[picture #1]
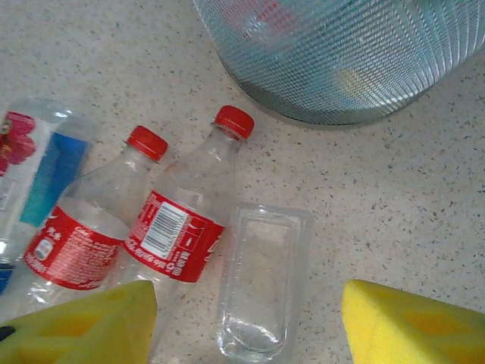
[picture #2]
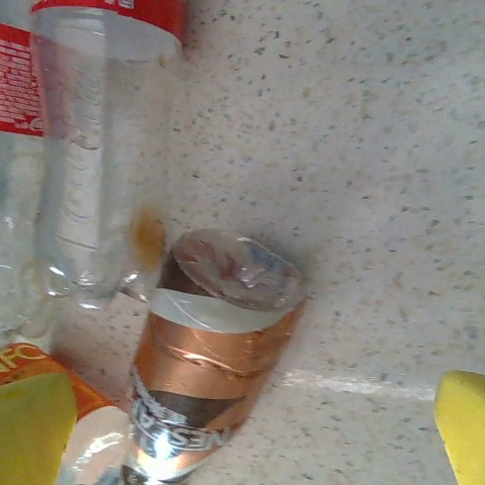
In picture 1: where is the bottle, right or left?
Left.
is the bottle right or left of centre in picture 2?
Left.
